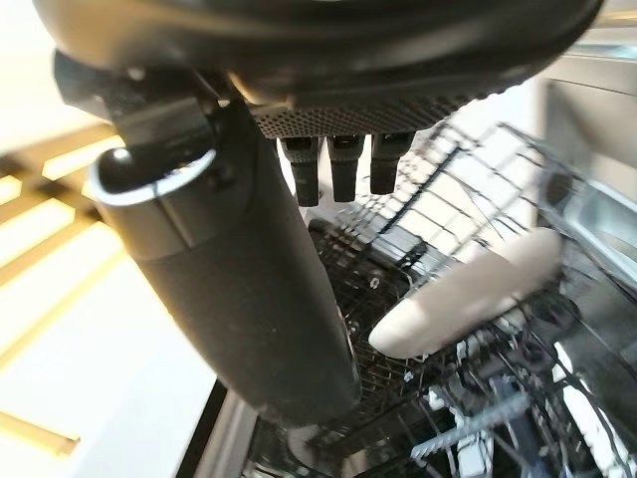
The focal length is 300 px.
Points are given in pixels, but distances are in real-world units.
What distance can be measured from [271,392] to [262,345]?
2.1cm

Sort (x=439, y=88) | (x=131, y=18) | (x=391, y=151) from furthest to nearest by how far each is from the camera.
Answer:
(x=391, y=151), (x=439, y=88), (x=131, y=18)

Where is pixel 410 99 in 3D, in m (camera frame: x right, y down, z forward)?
(0.020, -0.032, 0.064)

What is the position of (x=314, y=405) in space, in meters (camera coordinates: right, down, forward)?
(-0.001, 0.047, 0.091)

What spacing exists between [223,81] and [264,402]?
0.08 m

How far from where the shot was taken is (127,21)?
0.04 metres

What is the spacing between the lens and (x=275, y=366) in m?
0.07

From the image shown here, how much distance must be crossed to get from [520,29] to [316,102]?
35 mm

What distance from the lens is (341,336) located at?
85 mm

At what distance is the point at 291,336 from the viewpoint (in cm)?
7.1

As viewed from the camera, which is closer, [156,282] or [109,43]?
[109,43]

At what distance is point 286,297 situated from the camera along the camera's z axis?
65 millimetres

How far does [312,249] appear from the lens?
0.07 meters

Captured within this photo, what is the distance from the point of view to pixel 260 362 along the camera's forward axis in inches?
2.89

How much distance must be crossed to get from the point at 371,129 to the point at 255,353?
66mm

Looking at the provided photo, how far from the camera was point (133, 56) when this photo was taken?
0.144ft

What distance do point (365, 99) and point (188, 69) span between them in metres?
0.03

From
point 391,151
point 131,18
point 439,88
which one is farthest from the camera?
point 391,151

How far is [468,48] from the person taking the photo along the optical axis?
0.05m

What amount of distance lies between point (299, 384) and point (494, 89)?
0.273 ft

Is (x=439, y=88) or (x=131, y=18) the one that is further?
(x=439, y=88)

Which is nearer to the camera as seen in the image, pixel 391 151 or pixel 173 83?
pixel 173 83

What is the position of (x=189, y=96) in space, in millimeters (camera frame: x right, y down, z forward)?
(-21, -25, 48)
